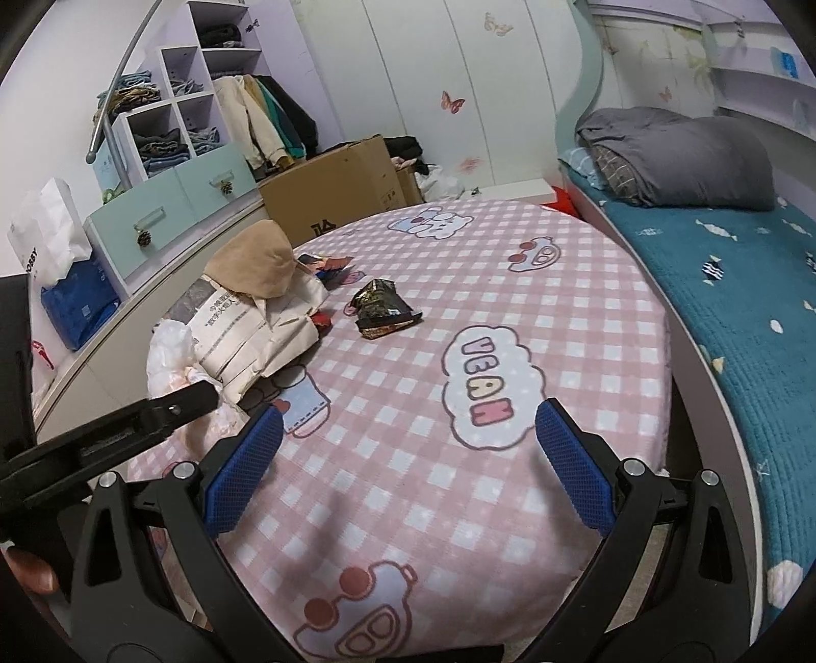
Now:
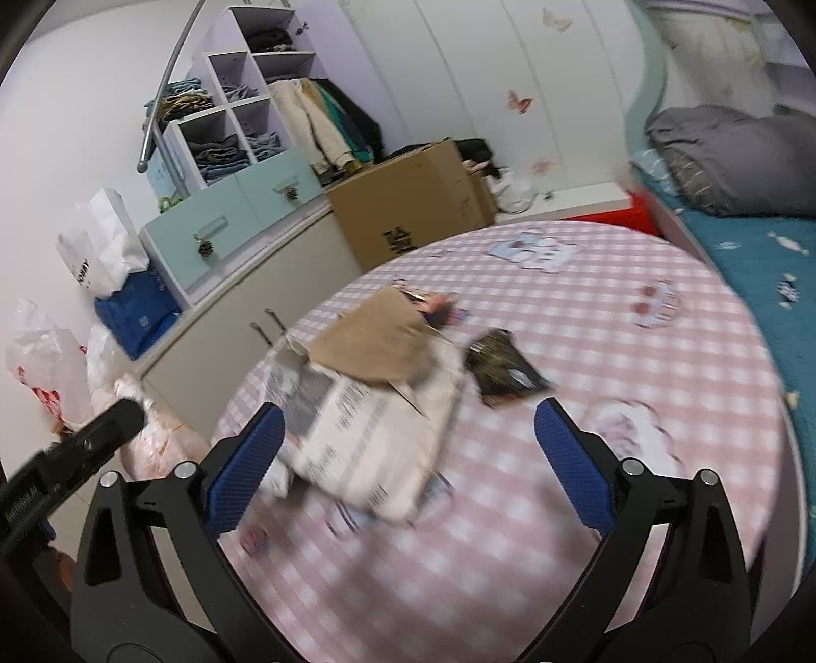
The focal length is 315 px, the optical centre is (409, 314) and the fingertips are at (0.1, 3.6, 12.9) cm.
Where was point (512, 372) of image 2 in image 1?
[388, 309]
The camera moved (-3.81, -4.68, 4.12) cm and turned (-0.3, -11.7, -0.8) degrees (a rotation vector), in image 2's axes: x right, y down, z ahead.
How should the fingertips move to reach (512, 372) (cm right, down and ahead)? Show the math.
Same point in image 1: (388, 309)
Lens distortion: small
Corrected for the turn = (388, 309) rotated by (0.3, 11.7, 0.8) degrees = (453, 307)
Disparity in y = 307 - 372 = -65 px
Pixels from centre = 307 - 314 = -7 px
Depth = (focal length * move down - pixels from centre * move ahead) / disparity = (315 * (-4.68) - (-7) * 4.12) / (-65) = (-1474.2 - (-28.84)) / (-65) = -1445.36 / (-65) = 22.2 cm
Right of the camera ~ 7.7 cm
Down from the camera ~ 4.3 cm
From the fingertips = (right, down, depth) - fingertips = (7.7, 4.3, 22.2) - (0.1, 3.6, 12.9) = (7.6, 0.7, 9.3) cm
Is that point where the fingertips would close? no
